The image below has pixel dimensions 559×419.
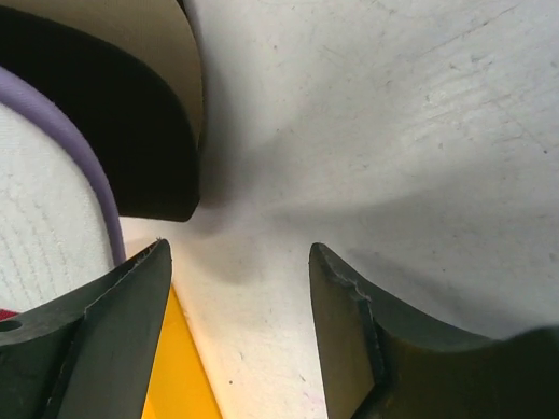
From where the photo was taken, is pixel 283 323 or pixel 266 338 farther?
pixel 266 338

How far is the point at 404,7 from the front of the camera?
0.353 feet

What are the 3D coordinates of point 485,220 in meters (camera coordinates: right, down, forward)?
(0.052, 0.003, 0.109)

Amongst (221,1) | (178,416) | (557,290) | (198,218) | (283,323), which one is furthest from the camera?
(178,416)

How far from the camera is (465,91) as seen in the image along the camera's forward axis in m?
0.102

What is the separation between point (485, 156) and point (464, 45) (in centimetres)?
2.7

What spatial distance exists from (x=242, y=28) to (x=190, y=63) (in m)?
0.035

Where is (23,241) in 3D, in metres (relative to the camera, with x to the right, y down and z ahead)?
(-0.085, 0.011, 0.134)

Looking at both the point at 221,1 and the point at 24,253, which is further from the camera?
the point at 221,1

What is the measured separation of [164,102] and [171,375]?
0.236 m

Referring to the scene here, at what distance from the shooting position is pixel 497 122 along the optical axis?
9.9cm

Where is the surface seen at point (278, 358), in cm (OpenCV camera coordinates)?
(-0.1, 8.0, 22.7)

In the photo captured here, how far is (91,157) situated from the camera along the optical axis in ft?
0.424

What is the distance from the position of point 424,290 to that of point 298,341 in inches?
3.53

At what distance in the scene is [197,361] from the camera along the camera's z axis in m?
0.340

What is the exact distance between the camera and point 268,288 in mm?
212

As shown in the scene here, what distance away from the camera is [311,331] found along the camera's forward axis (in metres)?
0.191

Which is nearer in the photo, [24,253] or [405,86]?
[405,86]

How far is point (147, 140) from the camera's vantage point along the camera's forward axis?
0.560ft

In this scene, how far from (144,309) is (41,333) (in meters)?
0.049

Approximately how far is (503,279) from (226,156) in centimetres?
13.1

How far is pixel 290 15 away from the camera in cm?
13.9

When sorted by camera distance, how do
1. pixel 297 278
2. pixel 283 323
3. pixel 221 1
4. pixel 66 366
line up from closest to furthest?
pixel 66 366, pixel 221 1, pixel 297 278, pixel 283 323
